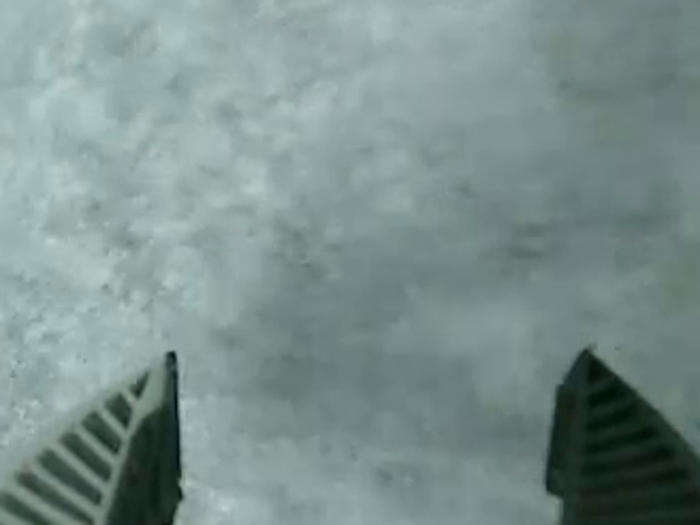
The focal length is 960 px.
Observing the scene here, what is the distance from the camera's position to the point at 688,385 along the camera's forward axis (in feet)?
0.567

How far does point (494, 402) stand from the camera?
169mm

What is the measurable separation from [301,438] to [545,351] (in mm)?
44

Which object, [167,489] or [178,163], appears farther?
[178,163]

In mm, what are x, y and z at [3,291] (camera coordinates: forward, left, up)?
(157, 58, -5)

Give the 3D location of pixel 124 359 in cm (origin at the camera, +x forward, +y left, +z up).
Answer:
(16.0, 3.8, -1.6)

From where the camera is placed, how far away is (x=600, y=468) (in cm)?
10.2

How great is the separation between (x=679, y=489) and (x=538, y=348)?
7.0 centimetres

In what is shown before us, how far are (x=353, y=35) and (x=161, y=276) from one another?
0.052m

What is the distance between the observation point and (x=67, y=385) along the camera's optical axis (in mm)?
160

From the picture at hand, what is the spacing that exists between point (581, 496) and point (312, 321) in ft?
0.243

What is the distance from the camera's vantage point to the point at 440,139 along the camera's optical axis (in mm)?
164

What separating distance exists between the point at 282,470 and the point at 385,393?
0.022m

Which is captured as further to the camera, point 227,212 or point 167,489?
point 227,212

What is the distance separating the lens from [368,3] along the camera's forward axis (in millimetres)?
161

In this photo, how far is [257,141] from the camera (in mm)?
161

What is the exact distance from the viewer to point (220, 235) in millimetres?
161

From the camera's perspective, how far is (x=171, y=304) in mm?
161

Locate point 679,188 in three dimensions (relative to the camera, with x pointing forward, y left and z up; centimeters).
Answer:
(16.9, -5.6, 1.3)

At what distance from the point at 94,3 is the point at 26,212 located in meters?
0.037
